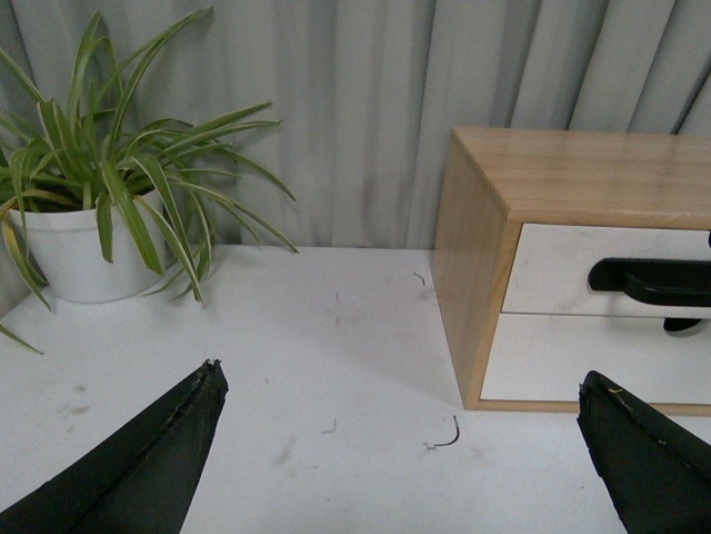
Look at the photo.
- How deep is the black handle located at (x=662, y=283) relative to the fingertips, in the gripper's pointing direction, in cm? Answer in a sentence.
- In the gripper's forward direction, the gap from the tips to the black handle located at (x=662, y=283) measures 20.6cm.
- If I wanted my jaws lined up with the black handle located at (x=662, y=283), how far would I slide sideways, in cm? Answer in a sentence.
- I need to move sideways to line up with the black handle located at (x=662, y=283), and the move is 22.4cm to the right.
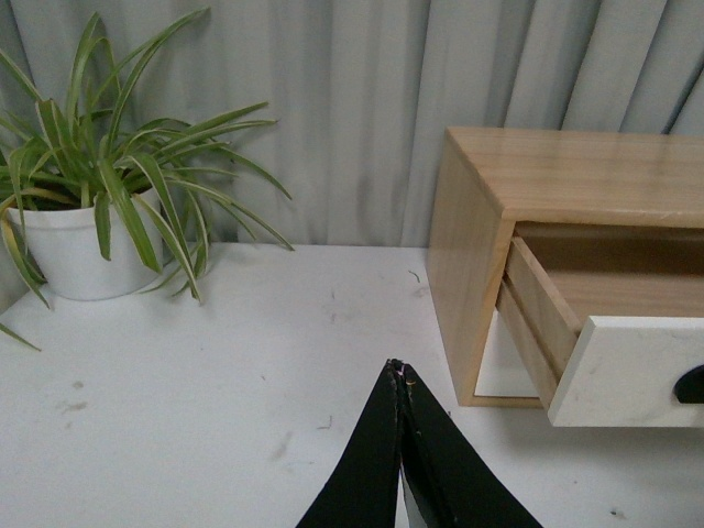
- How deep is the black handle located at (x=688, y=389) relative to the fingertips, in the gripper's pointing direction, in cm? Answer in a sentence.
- In the gripper's forward direction, the gap from the tips to the black handle located at (x=688, y=389) measures 10.4cm.
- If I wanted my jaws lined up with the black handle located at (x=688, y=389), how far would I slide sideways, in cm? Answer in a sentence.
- I need to move sideways to line up with the black handle located at (x=688, y=389), and the move is 18.4cm to the right.
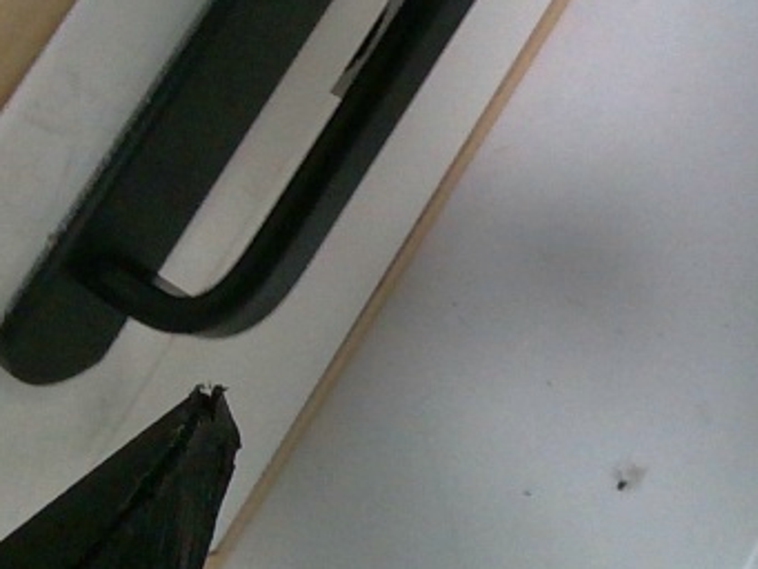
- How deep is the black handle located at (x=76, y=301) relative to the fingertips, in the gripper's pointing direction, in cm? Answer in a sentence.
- In the gripper's forward direction, the gap from the tips to the black handle located at (x=76, y=301) measures 5.4cm.
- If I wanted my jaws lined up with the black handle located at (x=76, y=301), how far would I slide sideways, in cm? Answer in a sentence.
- I need to move sideways to line up with the black handle located at (x=76, y=301), and the move is 8.5cm to the left.
